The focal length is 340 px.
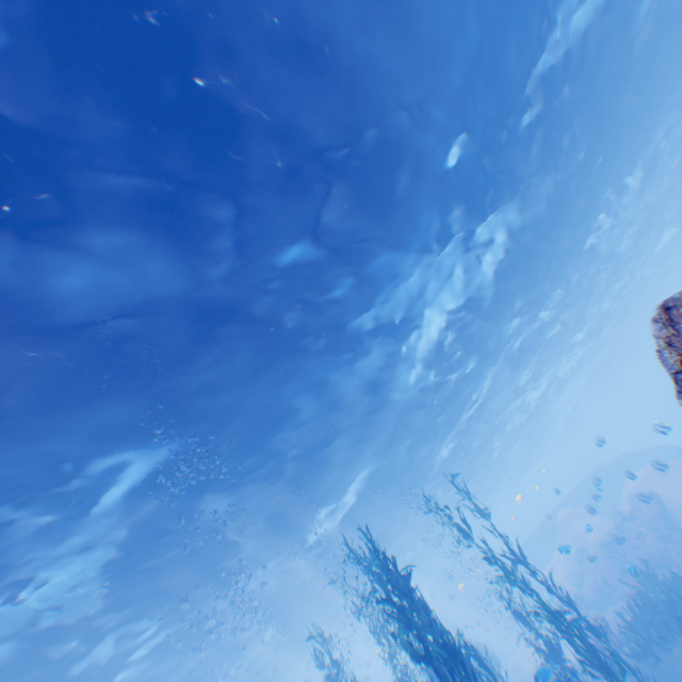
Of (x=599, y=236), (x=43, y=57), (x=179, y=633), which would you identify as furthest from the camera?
(x=599, y=236)

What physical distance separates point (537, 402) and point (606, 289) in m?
12.2

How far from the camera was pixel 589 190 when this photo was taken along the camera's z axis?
701 inches

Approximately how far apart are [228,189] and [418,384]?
13.4 metres

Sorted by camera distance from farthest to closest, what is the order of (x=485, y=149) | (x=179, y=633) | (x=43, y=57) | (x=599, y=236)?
(x=599, y=236), (x=179, y=633), (x=485, y=149), (x=43, y=57)

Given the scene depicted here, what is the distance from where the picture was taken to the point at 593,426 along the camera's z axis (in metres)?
70.6

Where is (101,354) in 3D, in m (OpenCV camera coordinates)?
(-5.71, 0.32, 8.13)

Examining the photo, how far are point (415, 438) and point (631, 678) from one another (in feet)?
40.3

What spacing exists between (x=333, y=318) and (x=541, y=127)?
431 inches

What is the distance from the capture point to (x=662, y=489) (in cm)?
2164

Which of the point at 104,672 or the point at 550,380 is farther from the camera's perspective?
the point at 550,380

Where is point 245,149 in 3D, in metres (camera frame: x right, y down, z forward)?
(-2.14, -4.30, 7.66)

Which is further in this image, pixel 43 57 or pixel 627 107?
pixel 627 107

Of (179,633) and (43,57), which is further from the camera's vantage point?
(179,633)

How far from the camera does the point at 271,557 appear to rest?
60.5 ft

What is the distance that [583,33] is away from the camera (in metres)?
11.8

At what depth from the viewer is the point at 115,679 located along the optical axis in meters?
15.8

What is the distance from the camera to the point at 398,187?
34.8ft

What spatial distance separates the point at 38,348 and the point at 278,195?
6.38 metres

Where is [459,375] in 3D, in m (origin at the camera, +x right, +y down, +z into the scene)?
(7.09, 2.07, 20.34)

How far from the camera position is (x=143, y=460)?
10.4 metres

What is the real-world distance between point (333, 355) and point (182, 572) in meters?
11.4

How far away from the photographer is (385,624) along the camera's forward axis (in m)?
13.3
